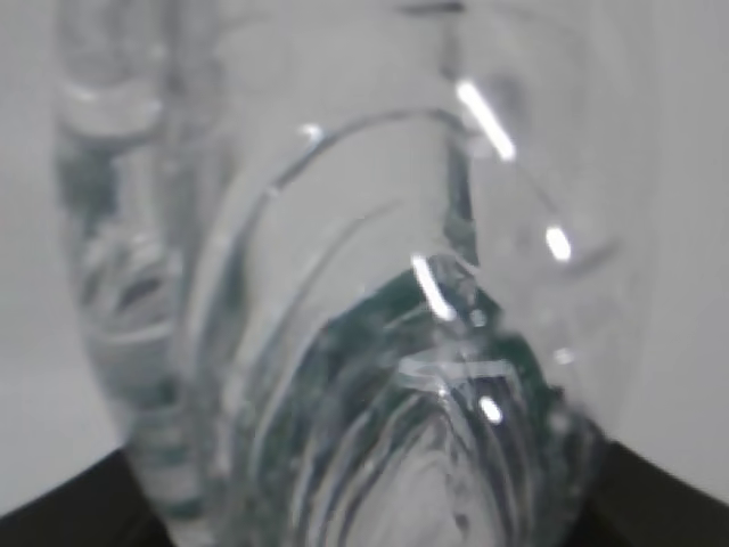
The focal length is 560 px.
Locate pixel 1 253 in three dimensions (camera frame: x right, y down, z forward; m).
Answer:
(-0.162, 0.000, 0.249)

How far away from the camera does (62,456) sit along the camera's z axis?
30.3 centimetres

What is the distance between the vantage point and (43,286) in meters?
0.270

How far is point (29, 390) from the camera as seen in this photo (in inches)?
10.90

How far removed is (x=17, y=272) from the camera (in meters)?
0.257

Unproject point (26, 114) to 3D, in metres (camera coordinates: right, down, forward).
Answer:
(-0.147, -0.060, 0.244)

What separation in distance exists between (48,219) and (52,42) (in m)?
0.079

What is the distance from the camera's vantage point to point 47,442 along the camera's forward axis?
0.293 metres

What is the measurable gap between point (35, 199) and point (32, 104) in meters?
0.042

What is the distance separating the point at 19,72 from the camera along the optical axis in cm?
23.8

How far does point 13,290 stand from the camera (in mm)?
257

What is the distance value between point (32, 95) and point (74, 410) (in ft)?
0.541

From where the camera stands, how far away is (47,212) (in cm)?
26.3

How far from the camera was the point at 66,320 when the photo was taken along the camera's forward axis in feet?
0.934

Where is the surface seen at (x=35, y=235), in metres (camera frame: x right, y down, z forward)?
(-0.153, -0.008, 0.260)
